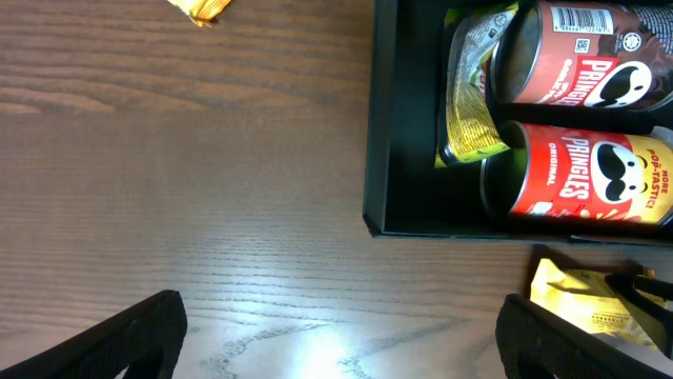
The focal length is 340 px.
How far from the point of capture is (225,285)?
28.3 centimetres

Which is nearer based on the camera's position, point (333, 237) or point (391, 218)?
point (391, 218)

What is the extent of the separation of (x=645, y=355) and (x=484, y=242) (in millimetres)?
170

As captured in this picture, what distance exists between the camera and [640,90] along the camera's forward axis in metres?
0.218

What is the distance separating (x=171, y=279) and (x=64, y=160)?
0.429 ft

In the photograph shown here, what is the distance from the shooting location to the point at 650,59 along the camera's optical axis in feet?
0.678

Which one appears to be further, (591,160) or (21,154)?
(21,154)

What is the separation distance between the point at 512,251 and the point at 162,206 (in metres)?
0.292

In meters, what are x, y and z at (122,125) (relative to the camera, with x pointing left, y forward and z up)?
(0.177, 0.276, 0.052)

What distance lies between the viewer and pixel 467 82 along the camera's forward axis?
0.250m

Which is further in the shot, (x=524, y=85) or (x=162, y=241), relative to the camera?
(x=162, y=241)

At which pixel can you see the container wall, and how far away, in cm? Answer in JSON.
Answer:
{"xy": [384, 125], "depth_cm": 21.4}

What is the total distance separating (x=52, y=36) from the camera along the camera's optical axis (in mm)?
271

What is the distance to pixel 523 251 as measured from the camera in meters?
0.282

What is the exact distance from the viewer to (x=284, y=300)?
0.930ft

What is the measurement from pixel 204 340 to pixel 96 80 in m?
0.231

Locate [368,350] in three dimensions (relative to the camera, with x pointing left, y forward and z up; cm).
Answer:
(-2.4, 28.6, -13.4)

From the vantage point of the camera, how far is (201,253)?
28.1cm
